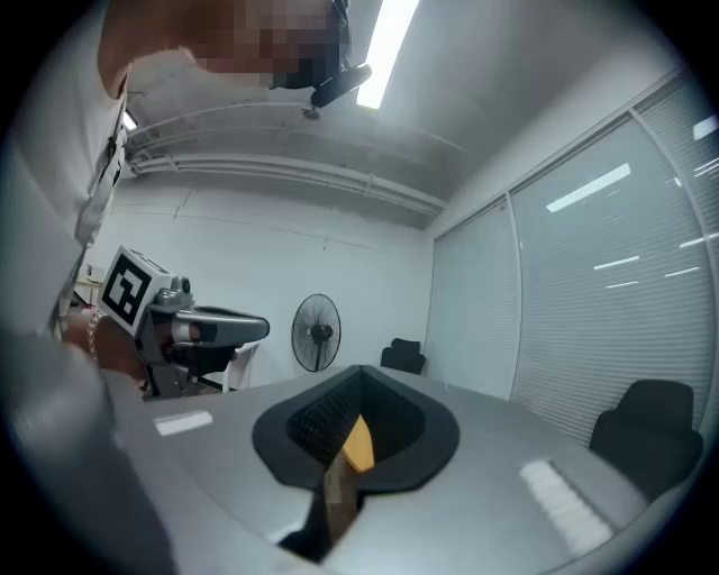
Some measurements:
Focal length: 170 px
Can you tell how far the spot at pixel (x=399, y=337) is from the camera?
about 2.09 metres
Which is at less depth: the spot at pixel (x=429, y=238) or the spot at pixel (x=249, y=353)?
the spot at pixel (x=249, y=353)
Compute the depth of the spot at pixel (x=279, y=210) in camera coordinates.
about 2.09 metres
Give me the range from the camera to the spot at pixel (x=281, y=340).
about 1.85 metres
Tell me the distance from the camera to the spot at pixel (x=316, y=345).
about 1.74 metres
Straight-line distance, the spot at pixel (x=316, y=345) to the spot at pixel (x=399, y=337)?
about 1.04 metres
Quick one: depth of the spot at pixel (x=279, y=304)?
about 1.91 metres
